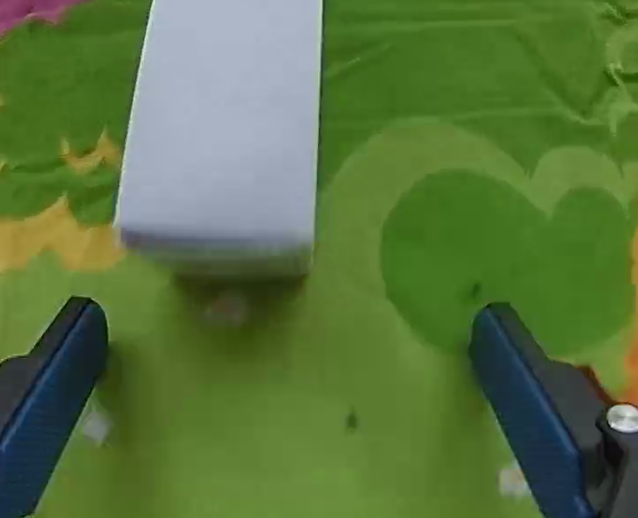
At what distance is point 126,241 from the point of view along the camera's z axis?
0.305 ft

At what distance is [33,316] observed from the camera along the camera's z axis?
12.2 cm

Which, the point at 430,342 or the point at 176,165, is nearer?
the point at 176,165

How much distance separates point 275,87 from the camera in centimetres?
9.6

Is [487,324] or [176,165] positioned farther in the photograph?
[487,324]

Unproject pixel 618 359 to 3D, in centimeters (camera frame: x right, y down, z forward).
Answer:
(7.7, 2.9, 12.5)

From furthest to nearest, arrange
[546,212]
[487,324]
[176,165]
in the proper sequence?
[546,212] > [487,324] > [176,165]

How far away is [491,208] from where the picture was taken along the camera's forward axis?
136mm

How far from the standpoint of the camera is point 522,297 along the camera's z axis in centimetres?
13.1

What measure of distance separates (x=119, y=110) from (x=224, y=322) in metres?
0.067

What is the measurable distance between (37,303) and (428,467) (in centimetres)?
10.0

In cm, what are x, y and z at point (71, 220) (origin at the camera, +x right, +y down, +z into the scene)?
(-6.5, -0.8, 13.4)

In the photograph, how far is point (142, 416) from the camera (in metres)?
0.115

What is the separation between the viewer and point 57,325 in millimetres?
99

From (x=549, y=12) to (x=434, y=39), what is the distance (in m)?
0.039

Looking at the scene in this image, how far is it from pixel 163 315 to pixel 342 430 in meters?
0.049

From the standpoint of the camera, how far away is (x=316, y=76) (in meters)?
0.097

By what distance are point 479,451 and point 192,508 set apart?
0.064 meters

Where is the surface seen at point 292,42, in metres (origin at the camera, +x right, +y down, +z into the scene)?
(-0.005, -0.041, 0.098)

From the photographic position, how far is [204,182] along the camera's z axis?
94 mm

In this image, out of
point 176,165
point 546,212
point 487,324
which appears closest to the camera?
point 176,165

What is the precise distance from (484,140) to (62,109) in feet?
0.391

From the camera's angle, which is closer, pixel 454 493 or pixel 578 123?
pixel 454 493
